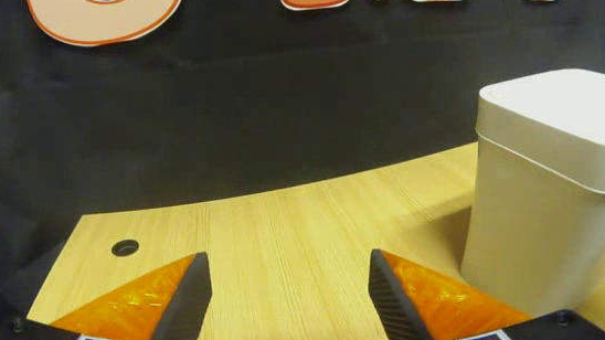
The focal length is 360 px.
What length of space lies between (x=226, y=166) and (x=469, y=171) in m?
0.468

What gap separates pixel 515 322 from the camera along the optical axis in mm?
86

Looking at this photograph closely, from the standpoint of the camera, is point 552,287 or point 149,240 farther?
point 149,240

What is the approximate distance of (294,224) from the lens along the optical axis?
593 mm

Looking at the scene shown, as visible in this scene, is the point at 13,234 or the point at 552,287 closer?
the point at 552,287

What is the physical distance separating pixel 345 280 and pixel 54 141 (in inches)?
20.71

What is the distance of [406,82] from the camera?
22.70 inches

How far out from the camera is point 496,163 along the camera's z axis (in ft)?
1.048

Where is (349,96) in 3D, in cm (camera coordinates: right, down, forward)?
(7.9, -13.6, 56.9)

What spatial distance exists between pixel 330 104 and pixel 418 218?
26.3 cm

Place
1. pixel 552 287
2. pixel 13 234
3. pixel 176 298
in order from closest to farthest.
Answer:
pixel 176 298, pixel 552 287, pixel 13 234

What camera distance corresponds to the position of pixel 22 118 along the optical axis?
454 millimetres

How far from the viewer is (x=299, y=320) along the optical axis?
0.421 m

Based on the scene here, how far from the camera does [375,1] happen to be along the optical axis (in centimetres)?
48.0

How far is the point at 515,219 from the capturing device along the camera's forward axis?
0.304 m

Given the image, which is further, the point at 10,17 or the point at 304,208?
the point at 304,208

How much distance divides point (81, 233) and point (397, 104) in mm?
661

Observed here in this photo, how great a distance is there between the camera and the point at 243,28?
46.3 centimetres

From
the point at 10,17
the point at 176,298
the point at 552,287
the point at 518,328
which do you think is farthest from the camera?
the point at 10,17

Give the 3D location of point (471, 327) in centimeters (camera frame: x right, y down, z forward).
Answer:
(5.1, 5.7, 9.0)

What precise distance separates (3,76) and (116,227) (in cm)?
37.2

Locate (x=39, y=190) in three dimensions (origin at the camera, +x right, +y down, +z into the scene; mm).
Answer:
(-484, 70, 528)

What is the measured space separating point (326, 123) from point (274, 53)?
0.163 meters
